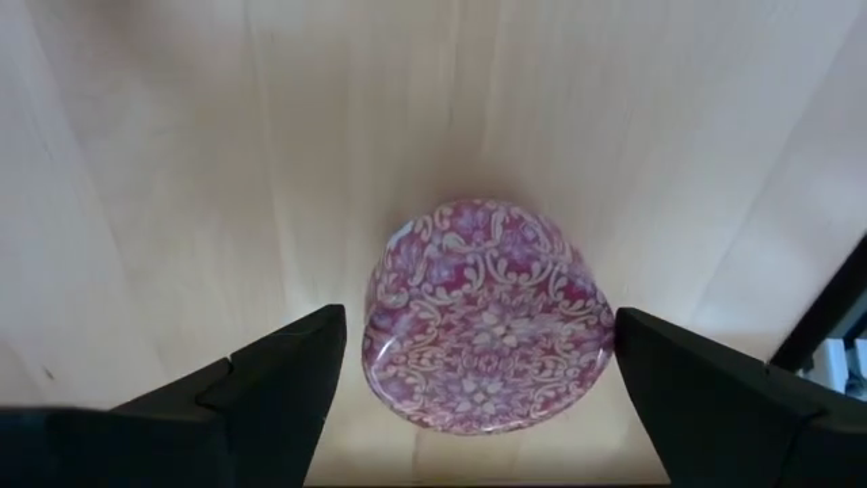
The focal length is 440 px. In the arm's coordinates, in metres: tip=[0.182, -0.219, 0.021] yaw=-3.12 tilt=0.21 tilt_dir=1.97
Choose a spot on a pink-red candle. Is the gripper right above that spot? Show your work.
Pink-red candle: at (487, 319)
Going straight down, the gripper lands at: (478, 324)
Error right in the picture ≈ -0.001 m
Error up in the picture ≈ 0.013 m
Picture right, in the arm's axes = (cos(yaw), sin(yaw)) = (cos(-3.12), sin(-3.12)) = (-1.000, -0.022)
Picture up, in the arm's axes = (-sin(yaw), cos(yaw)) = (0.022, -1.000)
Move = error right × picture right + error up × picture up = -0.001 × (-1.000, -0.022) + 0.013 × (0.022, -1.000) = (0.001, -0.013) m
New position = tip + move = (0.182, -0.219) + (0.001, -0.013) = (0.183, -0.232) m
Length of the move = √(0.001² + (-0.013)²) = 0.013 m
Lined up (within 0.02 m)? 0.013 < 0.02, so yes
